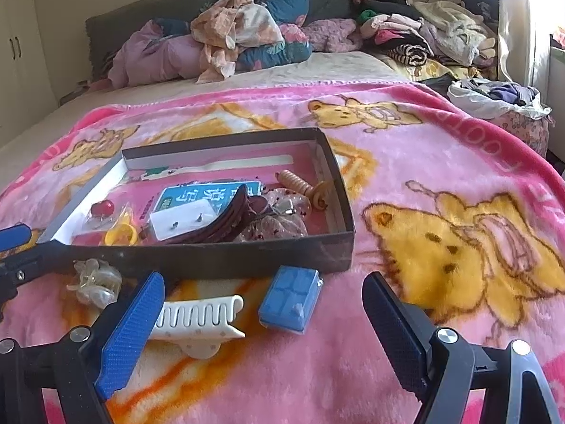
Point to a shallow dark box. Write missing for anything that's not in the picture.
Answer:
[332, 257]
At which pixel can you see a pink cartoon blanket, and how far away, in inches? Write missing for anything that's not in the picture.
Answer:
[479, 182], 11.2 inches
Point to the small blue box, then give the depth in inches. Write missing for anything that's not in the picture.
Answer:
[290, 298], 7.2 inches
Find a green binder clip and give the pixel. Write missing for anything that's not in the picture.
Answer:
missing
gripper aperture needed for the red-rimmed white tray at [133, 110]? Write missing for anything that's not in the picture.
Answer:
missing
